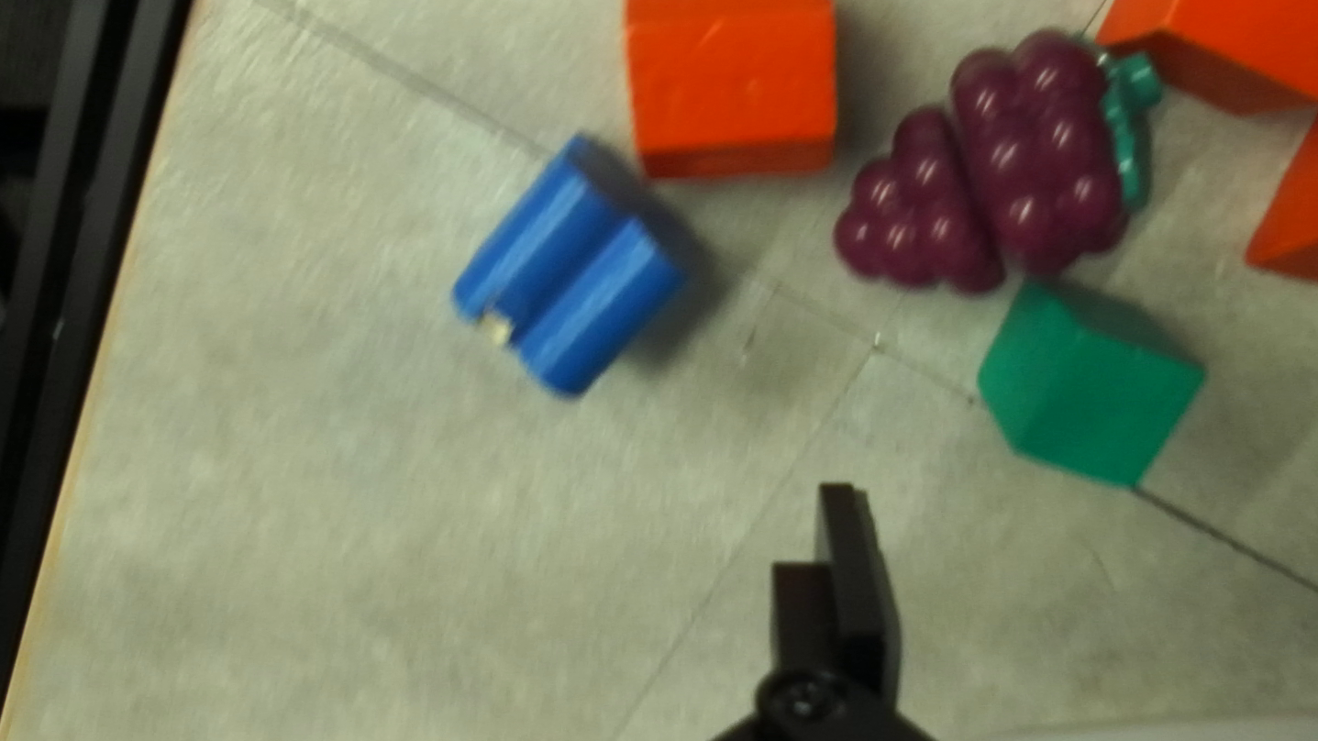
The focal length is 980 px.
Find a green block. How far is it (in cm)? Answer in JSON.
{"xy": [1087, 388], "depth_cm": 21.4}
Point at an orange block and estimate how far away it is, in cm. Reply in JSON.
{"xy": [735, 85], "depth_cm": 18.8}
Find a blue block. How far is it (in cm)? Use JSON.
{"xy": [570, 276], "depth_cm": 20.7}
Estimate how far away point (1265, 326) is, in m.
0.250
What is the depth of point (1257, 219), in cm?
23.7
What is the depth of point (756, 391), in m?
0.257
